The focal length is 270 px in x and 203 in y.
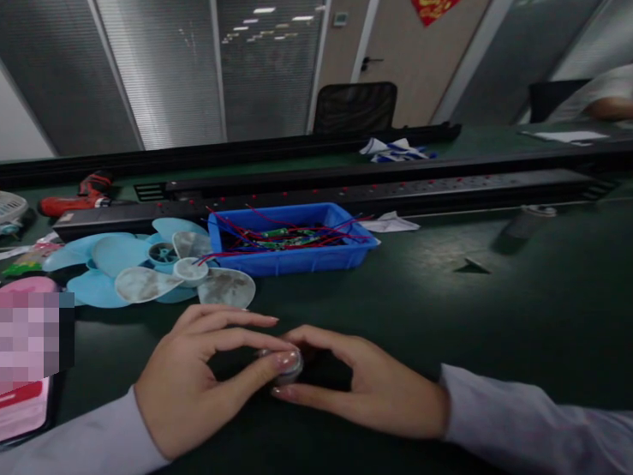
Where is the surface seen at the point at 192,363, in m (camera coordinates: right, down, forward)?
(-0.074, 0.104, 0.155)

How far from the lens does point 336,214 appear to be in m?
0.435

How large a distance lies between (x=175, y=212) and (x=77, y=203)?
0.653 feet

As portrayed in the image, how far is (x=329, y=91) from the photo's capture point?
161.8cm

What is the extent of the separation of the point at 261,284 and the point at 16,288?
1.007 feet

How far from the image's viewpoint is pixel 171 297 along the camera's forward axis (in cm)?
29.7

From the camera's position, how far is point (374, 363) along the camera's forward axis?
222 mm

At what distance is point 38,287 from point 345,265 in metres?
0.391

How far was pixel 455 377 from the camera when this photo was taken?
0.793ft

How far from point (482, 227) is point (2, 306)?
0.662 metres

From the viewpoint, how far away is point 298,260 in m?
0.346

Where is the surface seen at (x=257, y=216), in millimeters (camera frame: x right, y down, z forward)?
(-87, -43, 403)

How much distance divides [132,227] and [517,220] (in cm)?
59.6

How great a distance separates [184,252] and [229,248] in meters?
0.066

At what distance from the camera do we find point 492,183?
58.8 centimetres

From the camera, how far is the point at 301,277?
36.6cm

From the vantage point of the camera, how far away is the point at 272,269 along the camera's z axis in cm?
34.4

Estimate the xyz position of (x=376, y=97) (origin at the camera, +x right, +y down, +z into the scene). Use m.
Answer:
(0.324, -1.061, 1.683)
